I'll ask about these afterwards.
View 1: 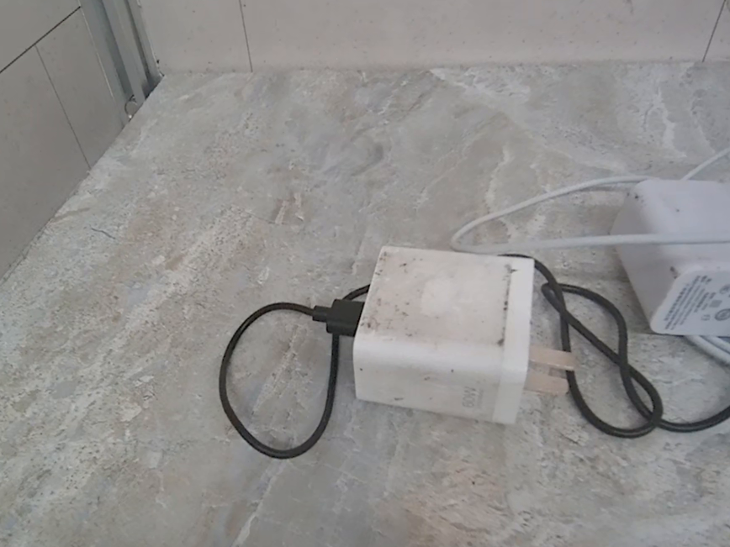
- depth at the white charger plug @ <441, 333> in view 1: 8 in
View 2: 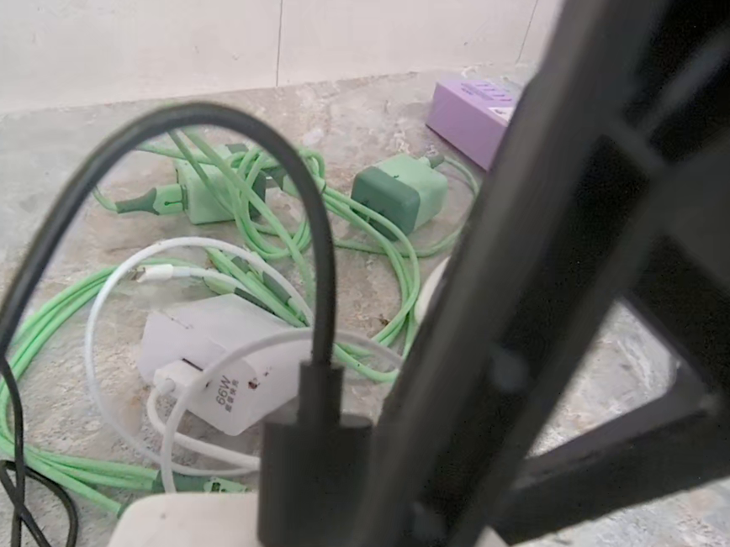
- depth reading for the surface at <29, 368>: 9 in
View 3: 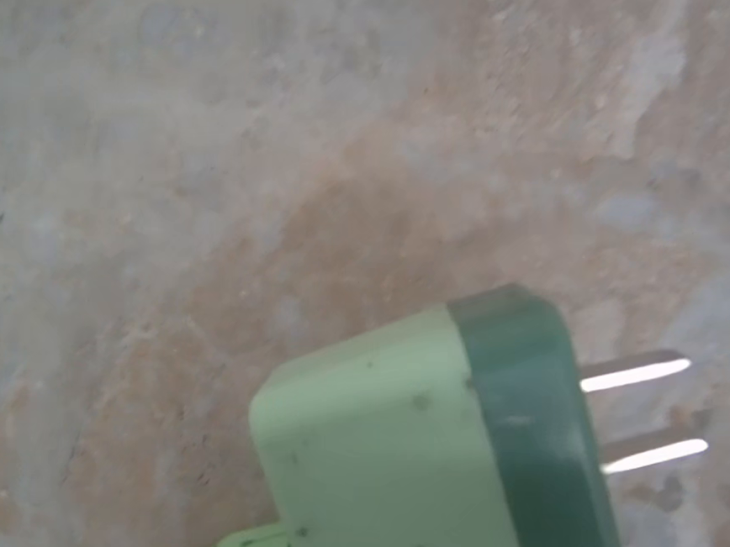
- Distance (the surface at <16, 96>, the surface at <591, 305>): 5 in
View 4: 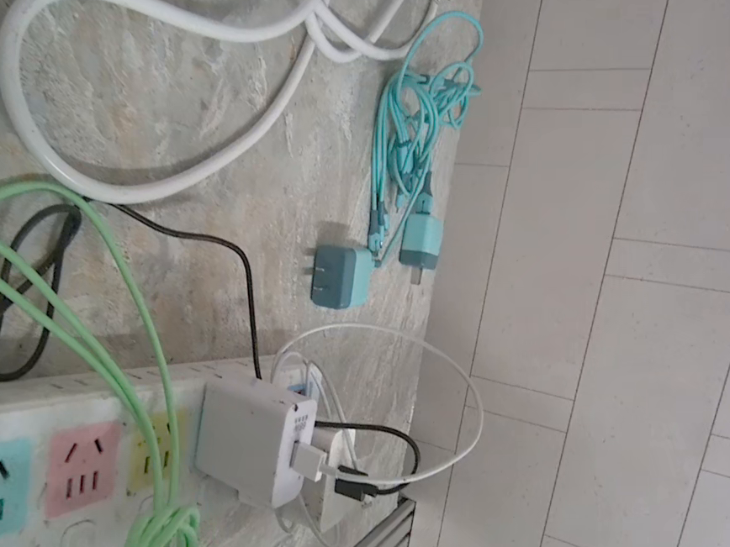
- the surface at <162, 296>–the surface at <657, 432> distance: 23 in
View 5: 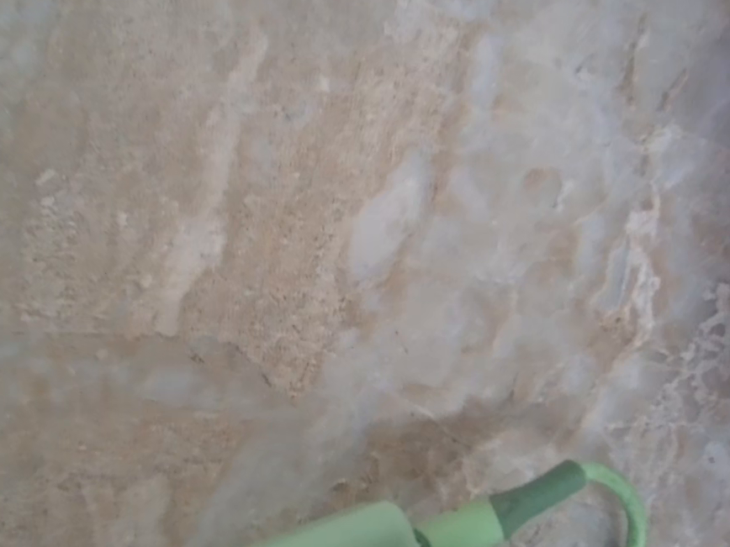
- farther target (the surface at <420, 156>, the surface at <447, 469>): the surface at <420, 156>
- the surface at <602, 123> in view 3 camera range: 5 in
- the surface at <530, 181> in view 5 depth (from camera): 6 in
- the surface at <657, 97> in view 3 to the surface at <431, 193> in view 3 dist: 2 in
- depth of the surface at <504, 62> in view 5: 7 in
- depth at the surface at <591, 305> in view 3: 5 in
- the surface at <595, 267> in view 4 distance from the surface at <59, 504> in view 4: 24 in
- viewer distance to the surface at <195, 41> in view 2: 19 in
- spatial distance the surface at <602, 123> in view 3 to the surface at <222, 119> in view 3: 3 in
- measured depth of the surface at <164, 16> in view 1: 18 in
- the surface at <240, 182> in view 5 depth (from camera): 5 in
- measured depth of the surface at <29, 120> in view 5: 5 in
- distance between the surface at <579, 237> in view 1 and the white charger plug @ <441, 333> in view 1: 4 in
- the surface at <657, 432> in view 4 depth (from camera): 25 in
